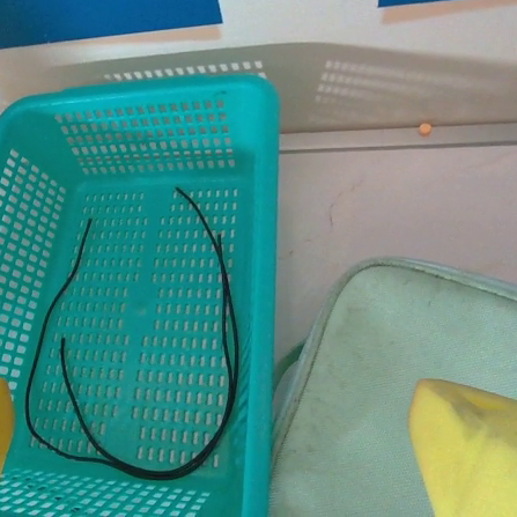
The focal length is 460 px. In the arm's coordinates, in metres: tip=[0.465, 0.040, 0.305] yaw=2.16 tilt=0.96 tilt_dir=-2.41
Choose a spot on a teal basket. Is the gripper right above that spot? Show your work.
Teal basket: at (103, 153)
Where the gripper would land: (276, 449)
Offset right in the image ≈ -0.161 m
Offset up in the image ≈ 0.276 m
Image right, in the arm's axes = (cos(yaw), sin(yaw)) = (cos(2.16), sin(2.16)) = (-0.556, 0.831)
Image up, in the arm's axes = (-sin(yaw), cos(yaw)) = (-0.831, -0.556)
Move = offset right × image right + offset up × image up = -0.161 × (-0.556, 0.831) + 0.276 × (-0.831, -0.556) = (-0.140, -0.287) m
Goal = tip + move = (0.465, 0.040) + (-0.140, -0.287) = (0.325, -0.247) m
Length of the move = √((-0.140)² + (-0.287)²) = 0.319 m
Lined up (within 0.02 m)? 0.319 ≥ 0.02, so no
